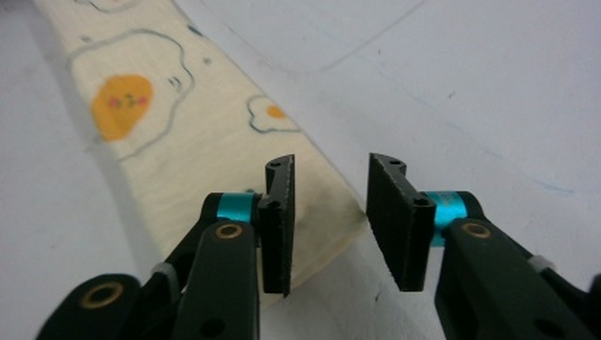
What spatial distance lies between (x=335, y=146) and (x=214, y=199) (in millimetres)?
76

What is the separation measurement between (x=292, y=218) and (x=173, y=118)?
0.081 meters

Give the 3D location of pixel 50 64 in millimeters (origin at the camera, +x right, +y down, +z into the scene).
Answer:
(-170, -71, 208)

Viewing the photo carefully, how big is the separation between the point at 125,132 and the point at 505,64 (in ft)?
0.593

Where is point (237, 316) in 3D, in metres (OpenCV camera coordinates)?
(-0.009, 0.022, 0.047)

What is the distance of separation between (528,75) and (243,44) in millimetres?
150

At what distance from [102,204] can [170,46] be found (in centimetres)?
8.6

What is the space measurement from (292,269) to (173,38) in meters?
0.134

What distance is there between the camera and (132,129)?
136 millimetres

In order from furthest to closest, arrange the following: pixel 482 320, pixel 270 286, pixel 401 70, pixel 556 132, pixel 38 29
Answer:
pixel 38 29 > pixel 401 70 > pixel 556 132 > pixel 270 286 > pixel 482 320

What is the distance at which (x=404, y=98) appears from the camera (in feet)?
0.488

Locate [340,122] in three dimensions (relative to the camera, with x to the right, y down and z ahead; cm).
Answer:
(2.0, -2.3, 14.8)

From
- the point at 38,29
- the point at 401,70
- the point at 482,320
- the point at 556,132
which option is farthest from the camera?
the point at 38,29

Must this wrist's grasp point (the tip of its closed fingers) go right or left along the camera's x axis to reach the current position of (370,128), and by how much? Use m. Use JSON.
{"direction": "right", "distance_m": 0.024}

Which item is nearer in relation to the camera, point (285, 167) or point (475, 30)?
point (285, 167)

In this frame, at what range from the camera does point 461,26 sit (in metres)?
0.164

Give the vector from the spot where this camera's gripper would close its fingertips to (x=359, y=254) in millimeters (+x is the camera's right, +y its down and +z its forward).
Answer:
(14, 26, 7)

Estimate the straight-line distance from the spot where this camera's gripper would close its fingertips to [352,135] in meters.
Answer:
0.042

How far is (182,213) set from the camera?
0.324 ft

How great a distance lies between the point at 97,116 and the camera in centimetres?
14.4

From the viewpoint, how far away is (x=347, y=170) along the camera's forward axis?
0.136 m

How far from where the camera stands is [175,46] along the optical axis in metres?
0.156

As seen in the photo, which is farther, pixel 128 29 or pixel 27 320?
pixel 128 29

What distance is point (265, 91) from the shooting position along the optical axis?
0.542ft

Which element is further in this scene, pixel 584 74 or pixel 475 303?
pixel 584 74

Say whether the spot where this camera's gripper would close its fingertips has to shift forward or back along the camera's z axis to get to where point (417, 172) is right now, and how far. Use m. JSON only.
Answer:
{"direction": "forward", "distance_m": 0.019}

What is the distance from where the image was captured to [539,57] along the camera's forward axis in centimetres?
14.7
